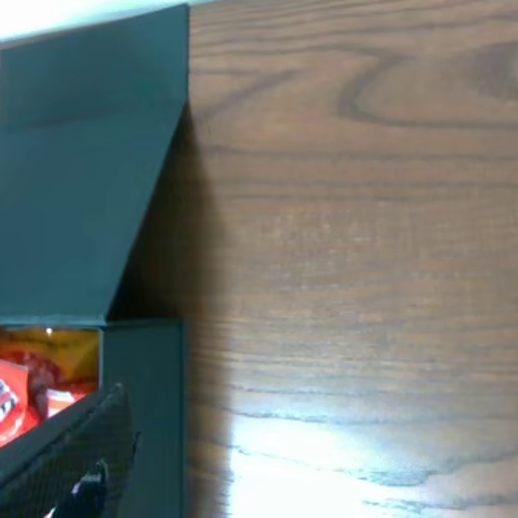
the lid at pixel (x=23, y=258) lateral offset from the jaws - Left by 8.1 in.
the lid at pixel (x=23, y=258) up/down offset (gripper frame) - Down by 3.2 in.
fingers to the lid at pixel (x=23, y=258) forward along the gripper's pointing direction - 9.0 in.
